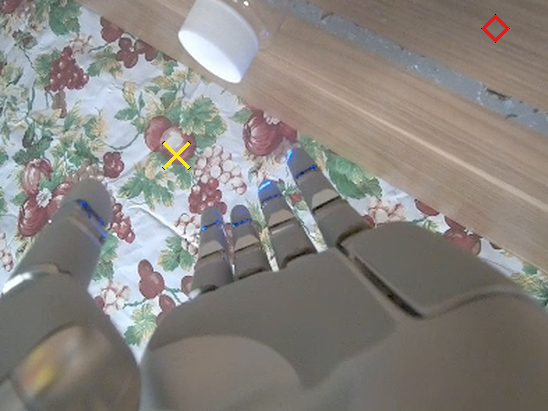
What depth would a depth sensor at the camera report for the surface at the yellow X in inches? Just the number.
19.2
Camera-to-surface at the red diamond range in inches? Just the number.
6.2
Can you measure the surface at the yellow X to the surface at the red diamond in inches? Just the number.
16.6
